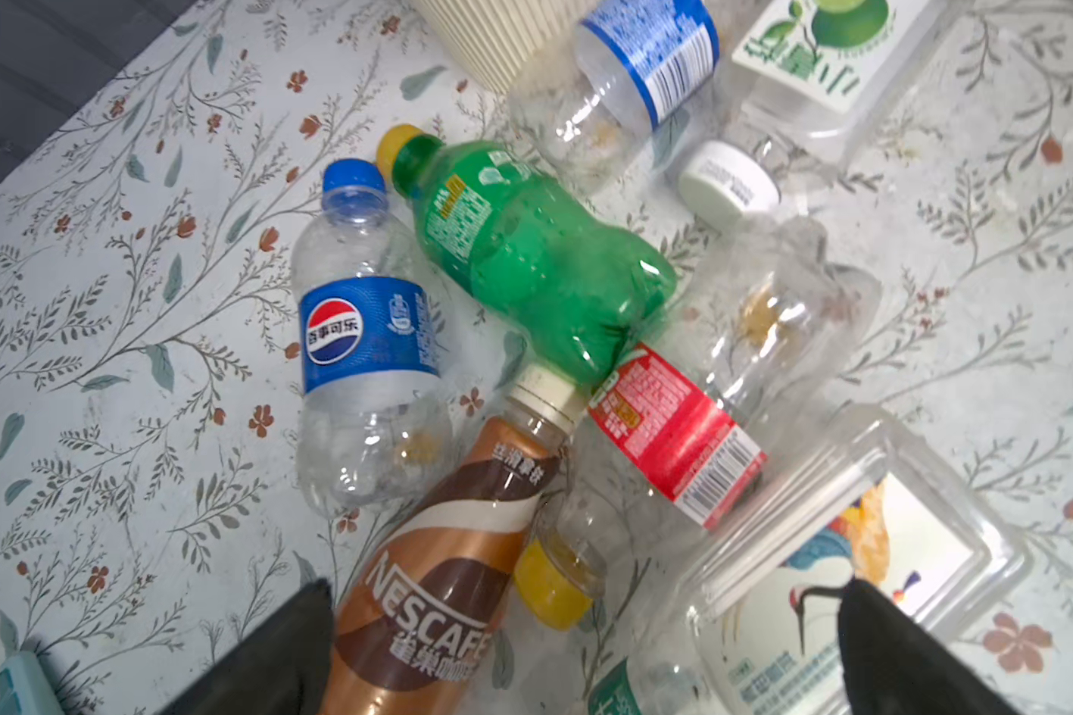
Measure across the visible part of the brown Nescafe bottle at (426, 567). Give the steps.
Physical size: about 5.1 cm
Edges: (381, 543), (503, 609)
Size in pixels = sqrt((503 - 381)^2 + (609 - 543)^2) = 139 px
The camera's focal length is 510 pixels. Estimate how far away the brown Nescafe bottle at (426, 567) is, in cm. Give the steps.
Distance = focal length * physical size / size in pixels = 510 * 5.1 / 139 = 18.7 cm
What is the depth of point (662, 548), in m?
0.212
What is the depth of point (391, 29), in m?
0.333
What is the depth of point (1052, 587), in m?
0.175
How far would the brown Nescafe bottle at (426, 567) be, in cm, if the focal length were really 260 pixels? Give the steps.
Distance = focal length * physical size / size in pixels = 260 * 5.1 / 139 = 9.5 cm
